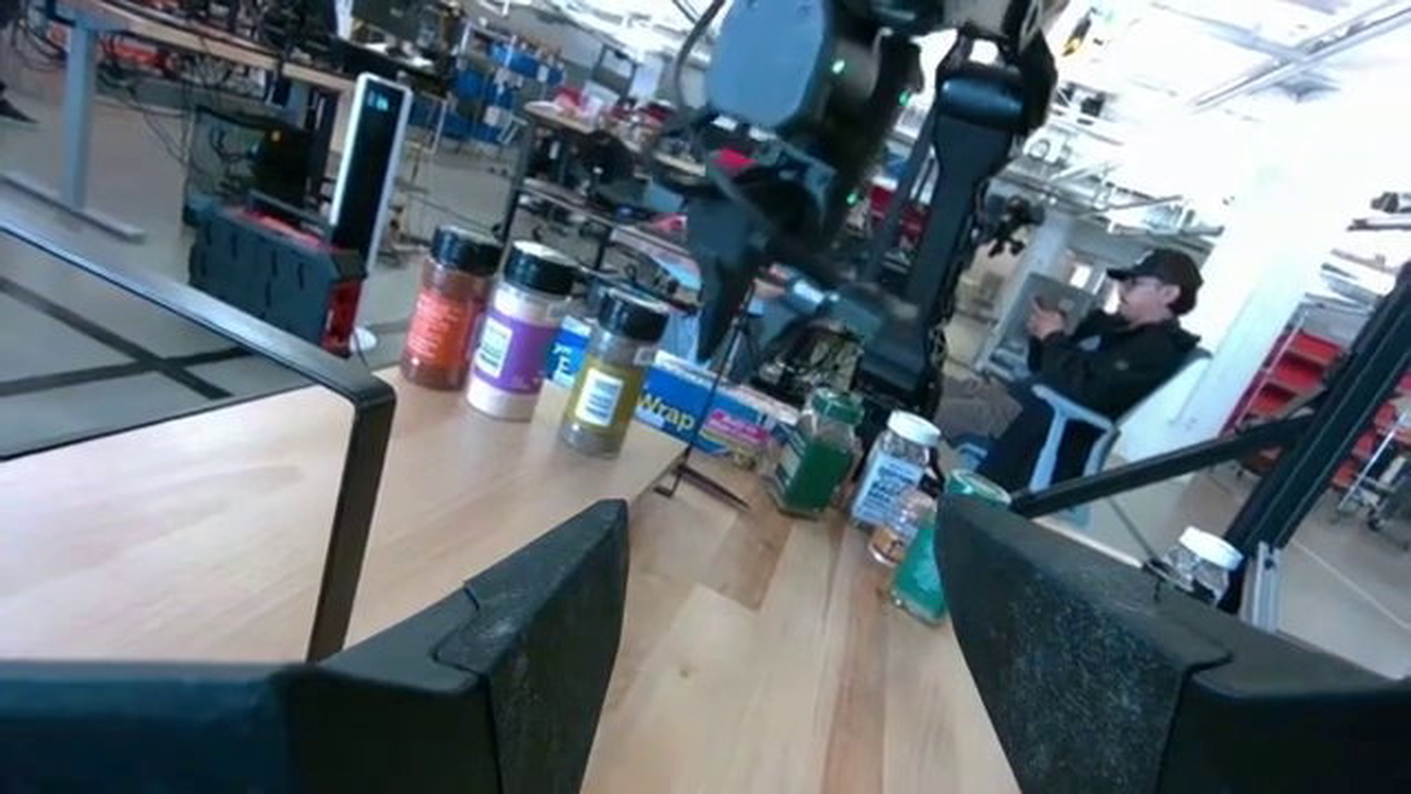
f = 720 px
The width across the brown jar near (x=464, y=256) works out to 4.3 centimeters.
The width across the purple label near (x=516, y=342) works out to 4.3 centimeters.
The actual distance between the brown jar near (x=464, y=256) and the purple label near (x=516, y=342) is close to 6.3 centimeters.
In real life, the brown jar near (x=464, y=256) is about 10.7 centimeters long.
